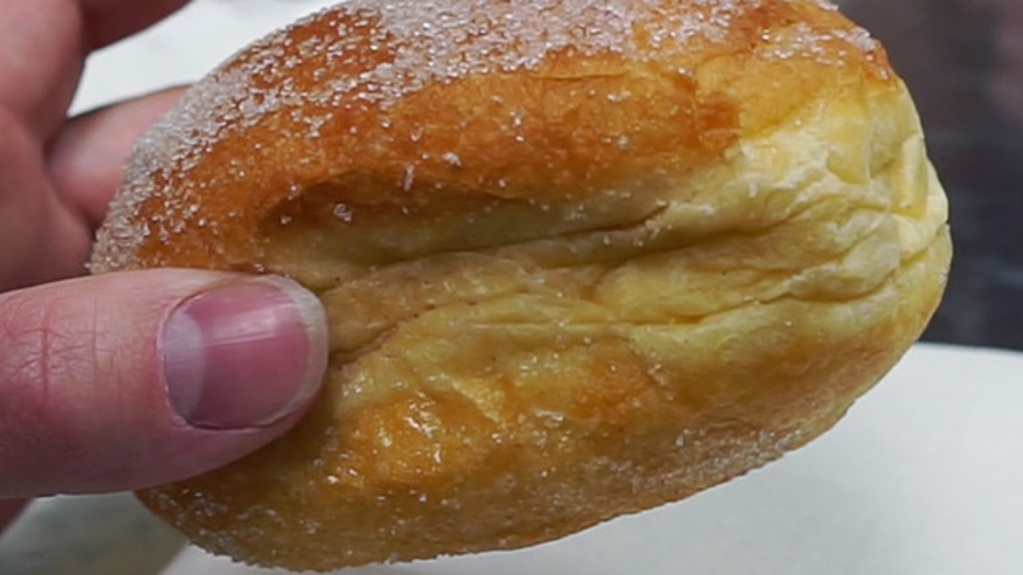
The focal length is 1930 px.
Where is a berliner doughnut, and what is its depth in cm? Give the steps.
Pixel: (546, 243)
Edges: (99, 266), (924, 161)
Size in pixels = sqrt((924 - 99)^2 + (266 - 161)^2) = 832 px
Actual size ≈ 9.0 cm
Depth = focal length * actual size / size in pixels = 1930 * 9.0 / 832 = 20.9 cm
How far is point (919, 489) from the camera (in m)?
0.260
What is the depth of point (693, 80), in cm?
20.0
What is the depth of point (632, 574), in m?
0.257
